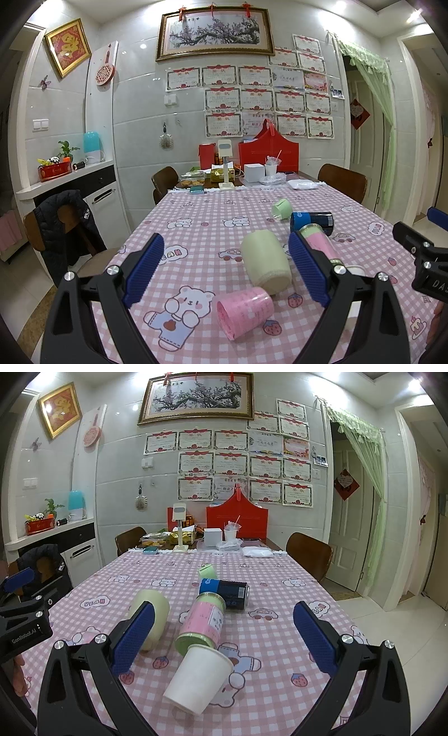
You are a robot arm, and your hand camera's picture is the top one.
width (the small green cup near (x=281, y=209)) = 0.064 meters
deeper object, the small green cup near (x=281, y=209) vs the checked tablecloth near (x=196, y=212) = The checked tablecloth
nearer the camera, the pink-and-green canister near (x=319, y=242) or the pink cup near (x=244, y=313) = The pink cup
